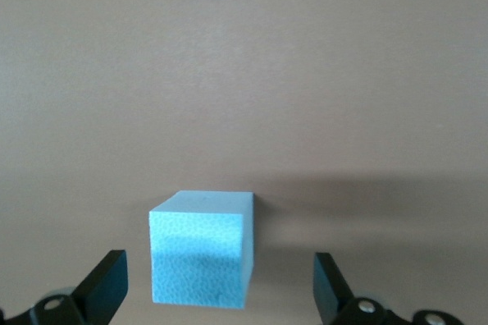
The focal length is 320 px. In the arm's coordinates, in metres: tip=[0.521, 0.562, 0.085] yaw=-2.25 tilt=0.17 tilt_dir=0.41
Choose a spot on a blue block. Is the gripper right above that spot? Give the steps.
Blue block: pixel (201, 230)
Going straight down, the gripper lands at: (227, 250)
Gap right in the image ≈ -0.014 m
Gap up in the image ≈ 0.011 m
Image right, in the arm's axes = (cos(yaw), sin(yaw)) = (cos(-2.25), sin(-2.25)) = (-0.628, -0.778)
Image up, in the arm's axes = (-sin(yaw), cos(yaw)) = (0.778, -0.628)
Move = gap right * image right + gap up * image up = -0.014 * (-0.628, -0.778) + 0.011 * (0.778, -0.628) = (0.017, 0.004) m
New position = tip + move = (0.521, 0.562) + (0.017, 0.004) = (0.538, 0.566) m
Distance to move = sqrt(0.017^2 + 0.004^2) = 0.017 m
Lined up (within 0.02 m)? 0.017 < 0.02, so yes
